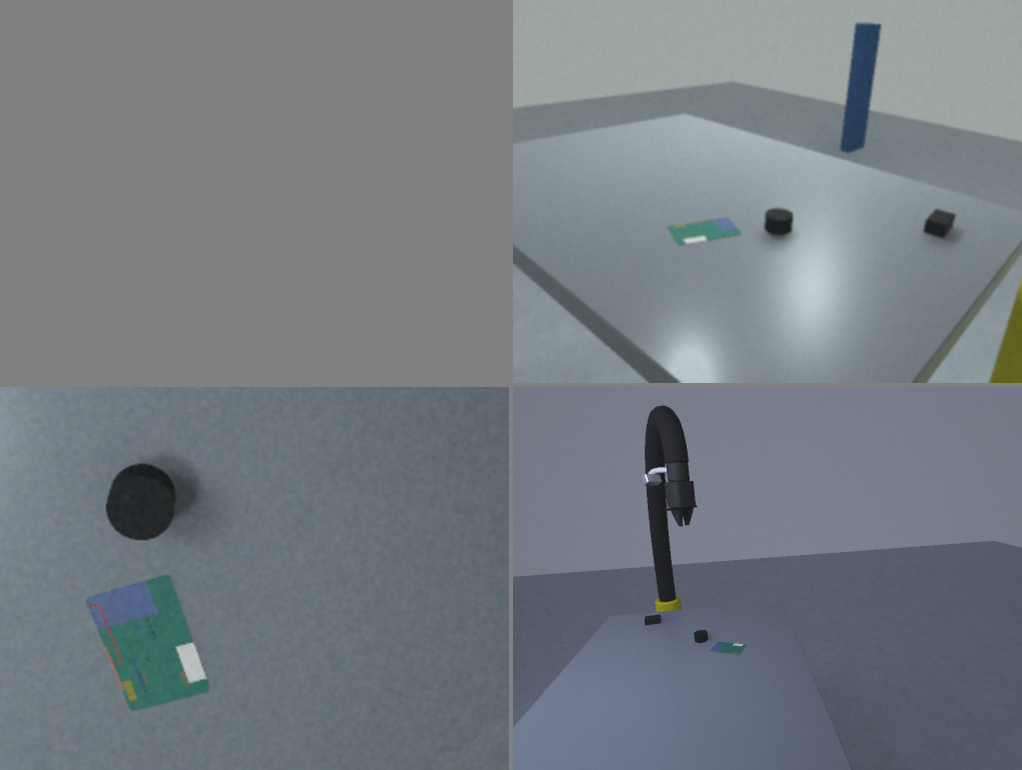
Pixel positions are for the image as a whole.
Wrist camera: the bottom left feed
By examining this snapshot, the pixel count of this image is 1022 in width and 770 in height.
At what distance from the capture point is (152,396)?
420 millimetres

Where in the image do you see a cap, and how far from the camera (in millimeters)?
(141, 502), 423 millimeters

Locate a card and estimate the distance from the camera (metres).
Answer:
[148, 643], 0.486 metres

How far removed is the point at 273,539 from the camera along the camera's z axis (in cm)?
46.3

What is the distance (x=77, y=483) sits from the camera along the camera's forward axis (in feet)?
1.44

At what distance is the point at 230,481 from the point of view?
0.45 meters

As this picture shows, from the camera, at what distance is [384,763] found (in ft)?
1.77

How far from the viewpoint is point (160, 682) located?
49.8cm

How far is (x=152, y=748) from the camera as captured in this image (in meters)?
0.52
